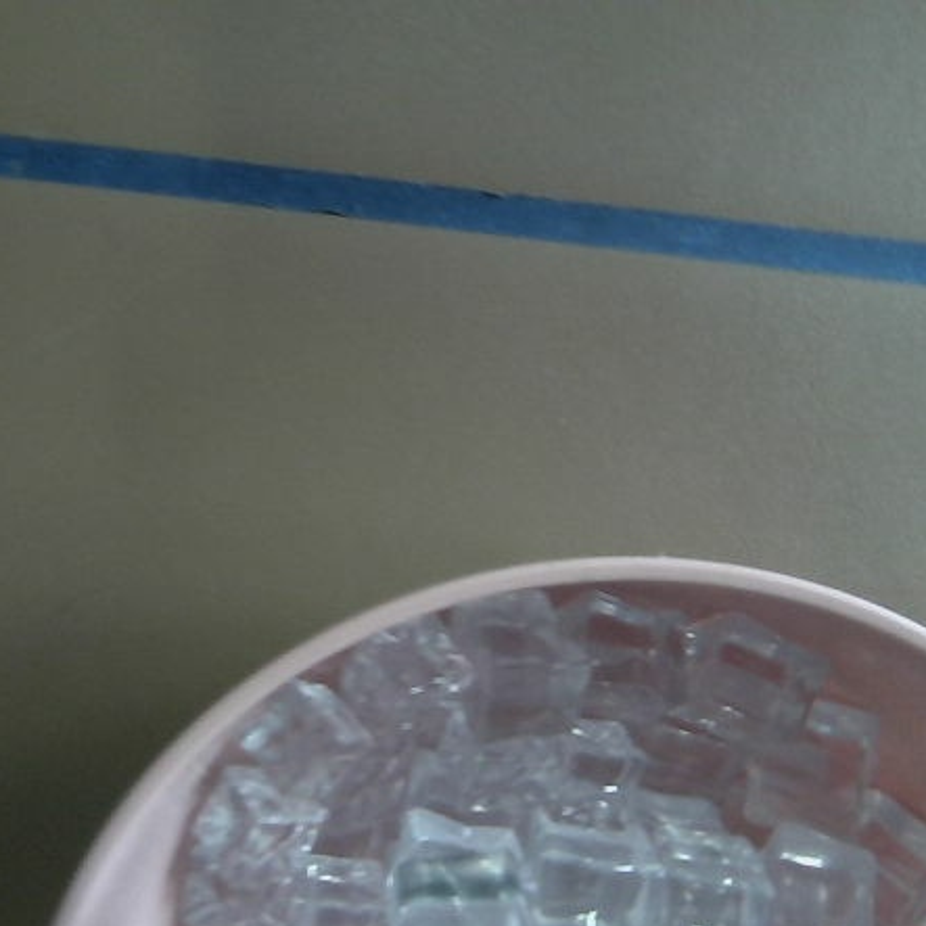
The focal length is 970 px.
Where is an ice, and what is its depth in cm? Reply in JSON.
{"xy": [822, 876], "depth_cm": 20.0}
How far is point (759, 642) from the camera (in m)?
0.193
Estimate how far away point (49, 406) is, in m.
0.245
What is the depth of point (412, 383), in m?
0.243
